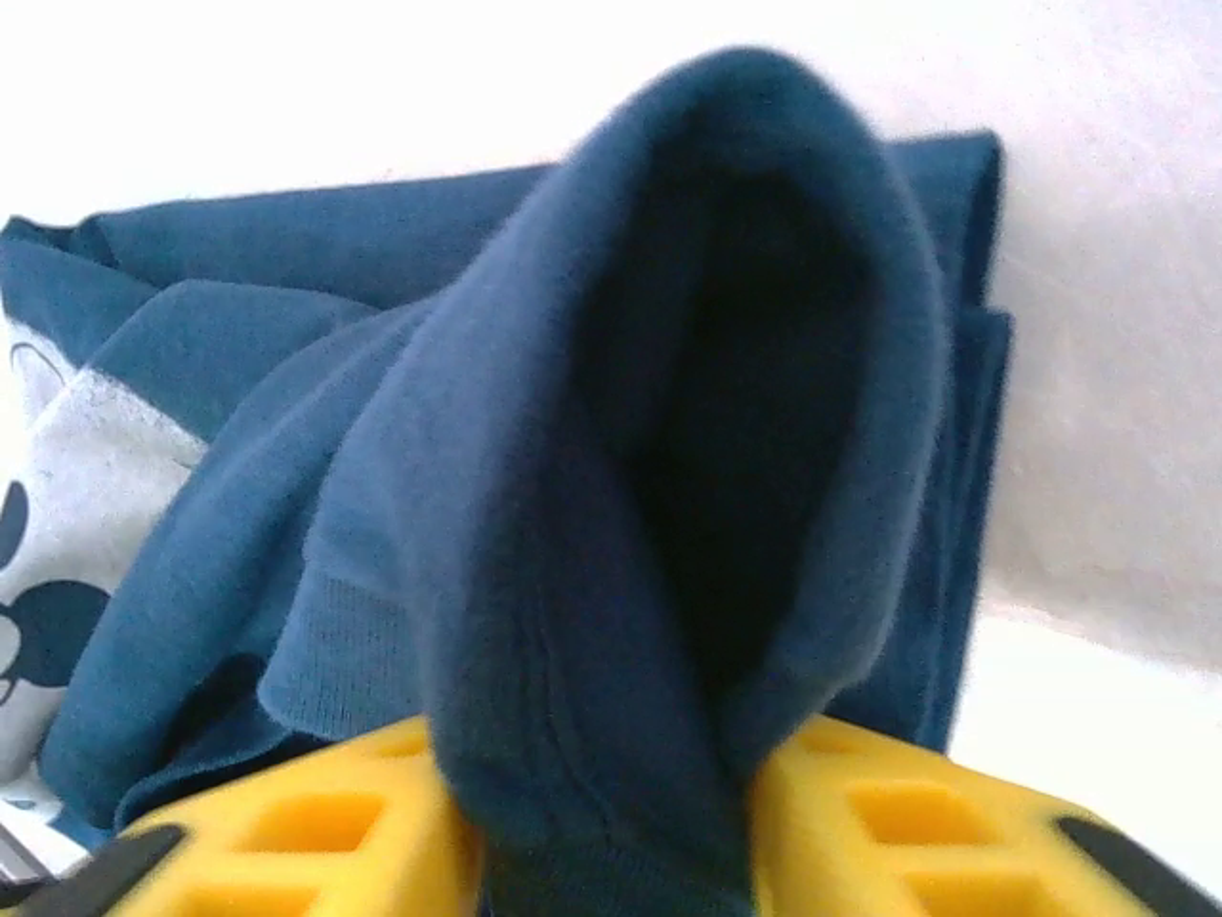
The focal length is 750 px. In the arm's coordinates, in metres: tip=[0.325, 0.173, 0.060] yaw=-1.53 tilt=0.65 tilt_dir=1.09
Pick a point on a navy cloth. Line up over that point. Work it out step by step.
Navy cloth: pixel (596, 467)
Spot straight below the gripper: (614, 744)
Gap right in the picture ≈ 0.007 m (measured parallel to the ground, though from here the point appears left of the landing spot)
Gap up in the picture ≈ 0.038 m
Picture right, in the arm's axes = (cos(yaw), sin(yaw)) = (cos(-1.53), sin(-1.53)) = (0.041, -0.999)
Picture up, in the arm's axes = (-sin(yaw), cos(yaw)) = (0.999, 0.041)
Move = gap right * picture right + gap up * picture up = 0.007 * (0.041, -0.999) + 0.038 * (0.999, 0.041) = (0.038, -0.005) m
Target = tip + move = (0.325, 0.173) + (0.038, -0.005) = (0.363, 0.168) m
Distance to move = sqrt(0.038^2 + (-0.005)^2) = 0.038 m
Lined up before moving (within 0.02 m)? 0.038 >= 0.02, so no
